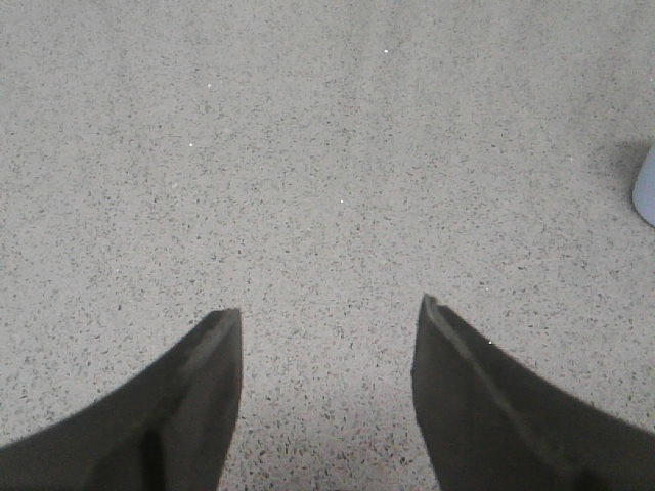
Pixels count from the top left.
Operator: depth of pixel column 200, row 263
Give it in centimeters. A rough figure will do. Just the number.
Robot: 35
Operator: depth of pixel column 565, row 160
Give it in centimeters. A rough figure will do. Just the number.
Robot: 42
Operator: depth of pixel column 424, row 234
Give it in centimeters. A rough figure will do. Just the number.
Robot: 37
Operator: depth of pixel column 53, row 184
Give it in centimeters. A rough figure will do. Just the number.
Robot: 39
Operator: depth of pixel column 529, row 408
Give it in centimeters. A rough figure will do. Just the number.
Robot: 7
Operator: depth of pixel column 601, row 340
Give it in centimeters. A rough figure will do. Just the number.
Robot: 32
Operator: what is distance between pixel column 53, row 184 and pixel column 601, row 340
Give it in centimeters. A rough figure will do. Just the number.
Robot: 40
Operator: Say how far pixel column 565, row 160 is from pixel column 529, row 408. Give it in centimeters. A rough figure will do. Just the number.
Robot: 39
